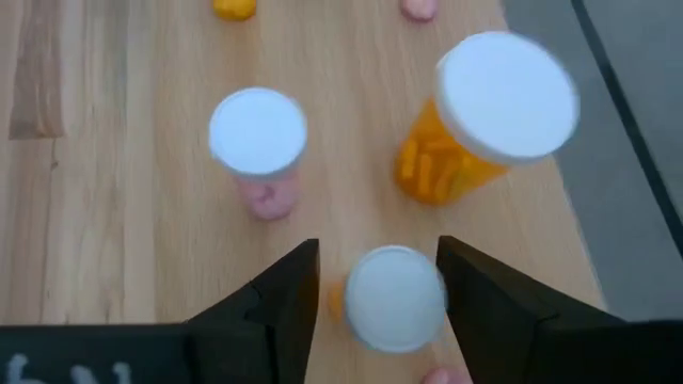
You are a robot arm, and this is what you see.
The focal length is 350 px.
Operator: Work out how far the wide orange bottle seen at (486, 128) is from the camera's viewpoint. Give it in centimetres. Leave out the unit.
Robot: 10.3
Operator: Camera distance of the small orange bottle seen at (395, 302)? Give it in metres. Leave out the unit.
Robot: 0.083
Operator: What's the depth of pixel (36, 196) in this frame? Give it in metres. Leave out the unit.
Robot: 0.270
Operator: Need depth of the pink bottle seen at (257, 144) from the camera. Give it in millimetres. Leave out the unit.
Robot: 94
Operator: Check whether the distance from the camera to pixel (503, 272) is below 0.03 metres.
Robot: no
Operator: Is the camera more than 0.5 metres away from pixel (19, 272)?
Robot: no
